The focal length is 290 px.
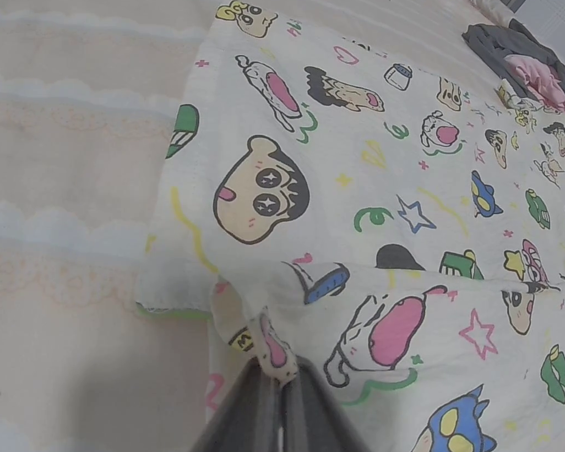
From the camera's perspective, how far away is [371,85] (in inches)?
8.11

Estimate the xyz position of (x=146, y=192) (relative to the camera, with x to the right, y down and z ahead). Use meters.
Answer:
(-0.056, -0.013, 0.111)

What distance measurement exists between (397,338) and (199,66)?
6.85 inches

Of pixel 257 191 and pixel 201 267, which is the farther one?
pixel 257 191

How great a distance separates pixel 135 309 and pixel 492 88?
508 millimetres

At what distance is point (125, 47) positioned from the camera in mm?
145

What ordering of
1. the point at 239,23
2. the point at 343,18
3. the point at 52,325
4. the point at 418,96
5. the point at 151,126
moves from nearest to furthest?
1. the point at 52,325
2. the point at 151,126
3. the point at 239,23
4. the point at 418,96
5. the point at 343,18

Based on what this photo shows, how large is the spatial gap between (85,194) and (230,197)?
6.0 cm

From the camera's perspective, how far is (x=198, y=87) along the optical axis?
0.145 meters

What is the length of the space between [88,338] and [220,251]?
0.055 meters

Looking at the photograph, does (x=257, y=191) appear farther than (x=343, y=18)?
No

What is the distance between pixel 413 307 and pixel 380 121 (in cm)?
13.4

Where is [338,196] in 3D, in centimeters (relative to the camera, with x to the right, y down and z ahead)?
(2.7, -1.4, 13.5)

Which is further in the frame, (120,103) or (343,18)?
(343,18)

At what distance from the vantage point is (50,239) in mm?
89

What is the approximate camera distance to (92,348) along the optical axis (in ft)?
0.258

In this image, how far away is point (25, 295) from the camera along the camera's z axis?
7.7 centimetres

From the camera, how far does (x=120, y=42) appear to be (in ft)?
0.477

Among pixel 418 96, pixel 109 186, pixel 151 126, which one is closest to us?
pixel 109 186

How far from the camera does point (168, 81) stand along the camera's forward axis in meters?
0.143

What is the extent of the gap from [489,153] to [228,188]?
0.821 feet

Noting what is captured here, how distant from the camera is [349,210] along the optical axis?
0.132m

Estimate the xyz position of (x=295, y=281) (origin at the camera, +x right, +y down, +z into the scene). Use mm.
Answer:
(4, 18, 95)
